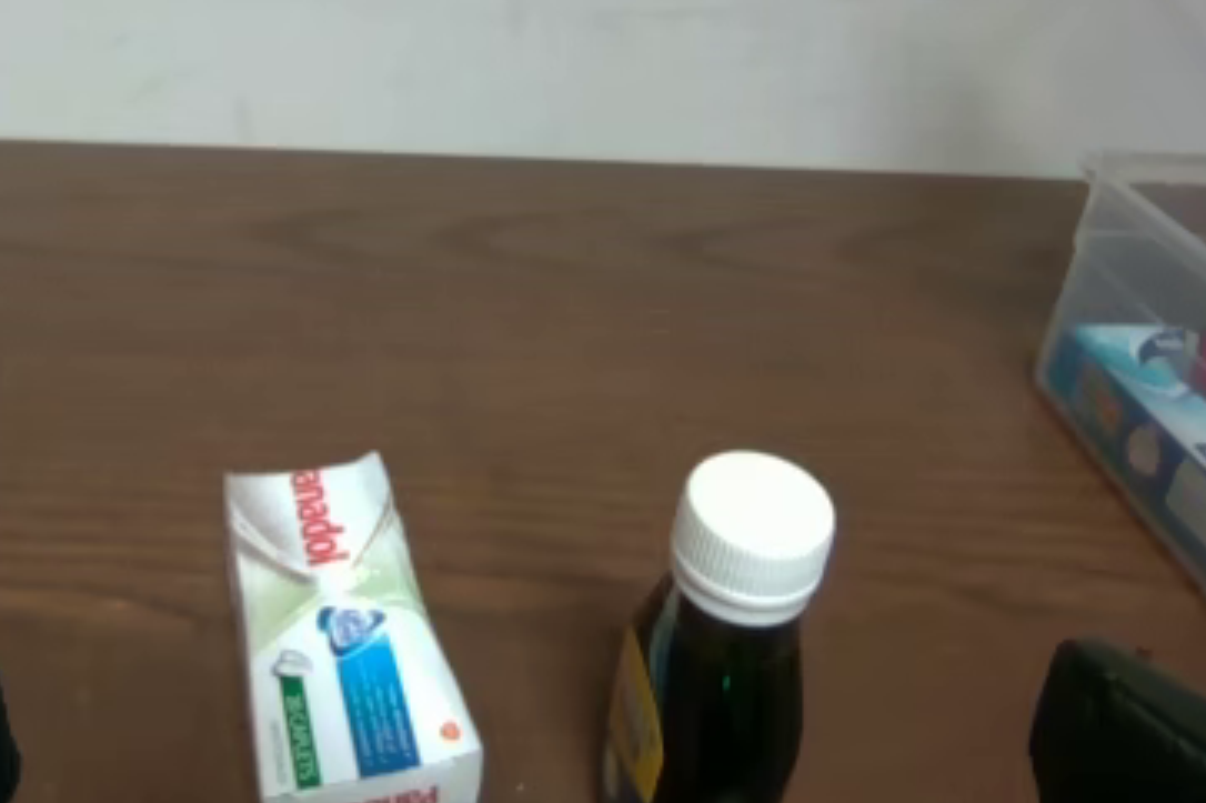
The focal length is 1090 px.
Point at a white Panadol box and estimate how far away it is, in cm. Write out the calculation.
Location: (368, 751)
Edges: (246, 668), (434, 638)
Span in pixels = sqrt((434 - 246)**2 + (668 - 638)**2) = 190 px
Actual span ~ 4.7 cm
Distance from the camera = focal length * actual span / span in pixels = 1090 * 4.7 / 190 = 27.0 cm
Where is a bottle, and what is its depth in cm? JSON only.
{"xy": [701, 748], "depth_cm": 22.1}
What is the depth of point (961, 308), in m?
0.512
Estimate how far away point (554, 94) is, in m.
0.603
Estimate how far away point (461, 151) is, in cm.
61.6
